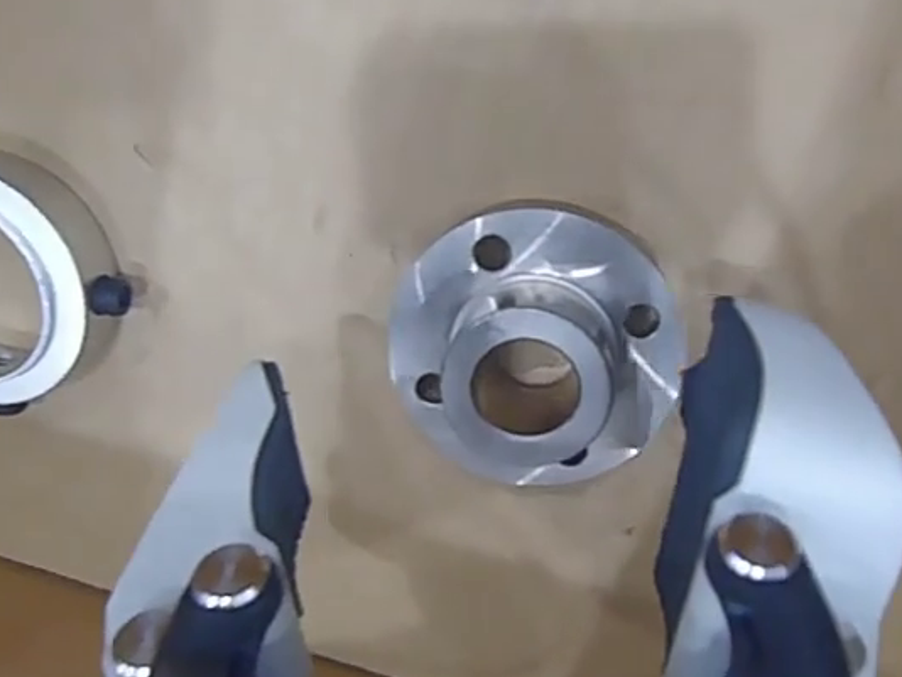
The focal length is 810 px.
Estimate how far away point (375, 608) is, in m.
0.19
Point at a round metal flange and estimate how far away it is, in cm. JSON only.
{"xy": [537, 331], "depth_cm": 14.4}
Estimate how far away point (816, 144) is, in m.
0.14
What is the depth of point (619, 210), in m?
0.15
